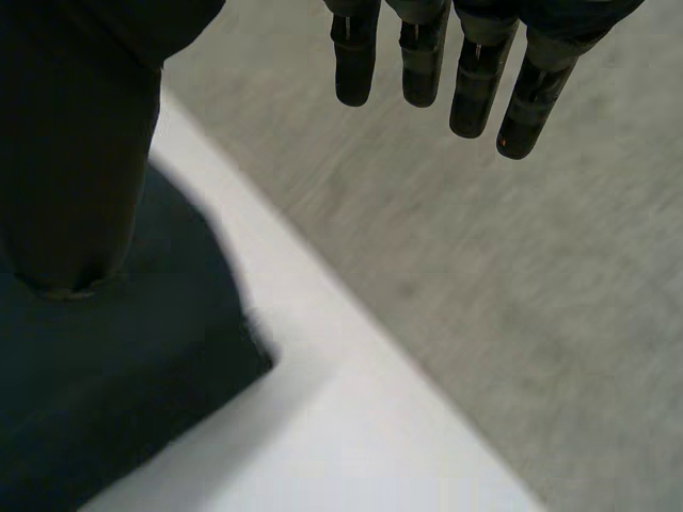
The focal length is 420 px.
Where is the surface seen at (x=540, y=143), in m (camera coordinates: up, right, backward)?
(0.135, 0.251, -0.517)

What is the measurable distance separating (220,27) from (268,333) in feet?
1.707

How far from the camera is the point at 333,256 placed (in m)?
0.650

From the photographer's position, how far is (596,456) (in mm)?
540

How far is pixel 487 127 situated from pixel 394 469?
1.374 ft

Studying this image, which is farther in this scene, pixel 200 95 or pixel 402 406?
pixel 200 95

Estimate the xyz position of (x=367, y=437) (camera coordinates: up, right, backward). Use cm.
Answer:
(-18.9, 3.1, -42.8)

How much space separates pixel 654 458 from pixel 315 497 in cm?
45.2

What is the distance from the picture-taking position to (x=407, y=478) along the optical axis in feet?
1.390

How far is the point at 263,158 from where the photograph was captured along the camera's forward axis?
2.218 feet

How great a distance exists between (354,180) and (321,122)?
0.102 m

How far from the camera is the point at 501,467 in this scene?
576mm

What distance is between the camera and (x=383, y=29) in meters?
0.574

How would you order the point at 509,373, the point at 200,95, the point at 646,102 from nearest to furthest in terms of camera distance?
the point at 646,102 → the point at 509,373 → the point at 200,95

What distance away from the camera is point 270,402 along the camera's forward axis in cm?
37.1

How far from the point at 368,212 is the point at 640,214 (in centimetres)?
33.6

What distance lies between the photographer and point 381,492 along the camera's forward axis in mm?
384

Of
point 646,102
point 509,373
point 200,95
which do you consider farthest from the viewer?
point 200,95

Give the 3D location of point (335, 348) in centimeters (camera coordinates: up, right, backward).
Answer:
(-11.6, -0.3, -51.1)

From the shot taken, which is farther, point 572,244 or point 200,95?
point 200,95

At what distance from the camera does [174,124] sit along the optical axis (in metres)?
0.666

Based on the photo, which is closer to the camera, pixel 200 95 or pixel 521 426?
pixel 521 426

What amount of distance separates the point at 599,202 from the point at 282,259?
1.329 feet
